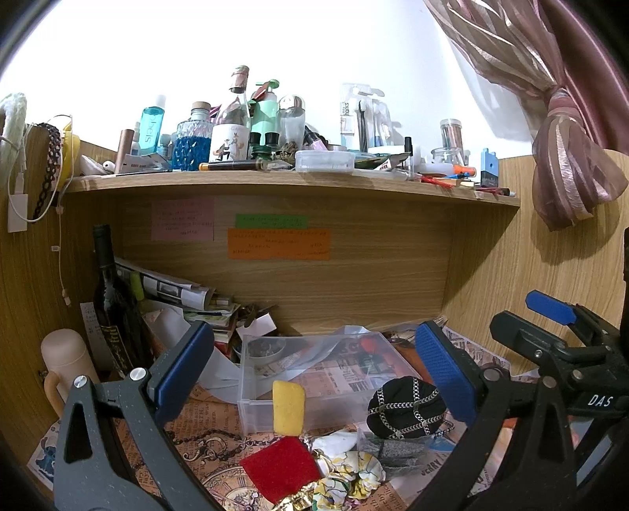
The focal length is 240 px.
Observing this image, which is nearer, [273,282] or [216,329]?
[216,329]

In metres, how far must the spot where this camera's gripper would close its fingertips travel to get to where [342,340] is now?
0.338

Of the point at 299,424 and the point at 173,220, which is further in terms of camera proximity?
the point at 173,220

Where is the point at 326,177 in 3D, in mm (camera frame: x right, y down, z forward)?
(14, -85, 259)

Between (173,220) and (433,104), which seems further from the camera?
(433,104)

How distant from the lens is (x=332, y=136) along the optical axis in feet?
1.562

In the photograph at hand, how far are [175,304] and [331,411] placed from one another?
0.288m

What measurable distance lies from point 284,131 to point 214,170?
0.154 m

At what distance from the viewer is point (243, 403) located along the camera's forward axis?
0.770 feet

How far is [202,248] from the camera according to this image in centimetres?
45.7

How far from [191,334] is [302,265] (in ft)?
1.347

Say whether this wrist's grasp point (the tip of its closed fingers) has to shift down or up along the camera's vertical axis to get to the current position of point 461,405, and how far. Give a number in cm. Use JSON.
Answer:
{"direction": "down", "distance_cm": 1.8}

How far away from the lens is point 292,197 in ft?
1.541

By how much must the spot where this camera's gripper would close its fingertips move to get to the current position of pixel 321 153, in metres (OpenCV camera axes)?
(0.008, -0.141, 0.111)

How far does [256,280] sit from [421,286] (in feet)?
1.285

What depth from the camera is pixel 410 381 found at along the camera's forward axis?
263 millimetres

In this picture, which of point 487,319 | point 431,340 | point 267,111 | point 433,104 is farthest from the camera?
point 433,104

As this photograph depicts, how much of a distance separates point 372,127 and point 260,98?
22.6 cm

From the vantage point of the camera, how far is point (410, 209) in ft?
1.681

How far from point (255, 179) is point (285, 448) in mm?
303

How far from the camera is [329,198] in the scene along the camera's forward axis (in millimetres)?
481

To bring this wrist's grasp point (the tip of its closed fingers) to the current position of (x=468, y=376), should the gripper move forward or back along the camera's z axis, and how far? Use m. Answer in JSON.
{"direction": "back", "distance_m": 0.068}

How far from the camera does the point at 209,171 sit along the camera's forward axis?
0.238 metres

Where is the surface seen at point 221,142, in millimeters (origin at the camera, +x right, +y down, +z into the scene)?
(-115, -138, 261)

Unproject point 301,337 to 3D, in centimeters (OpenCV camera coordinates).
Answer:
(-2.1, 14.8, 40.6)

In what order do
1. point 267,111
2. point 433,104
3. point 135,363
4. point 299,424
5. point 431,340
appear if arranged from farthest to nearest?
point 433,104 > point 267,111 > point 135,363 > point 299,424 > point 431,340

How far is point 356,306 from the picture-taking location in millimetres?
535
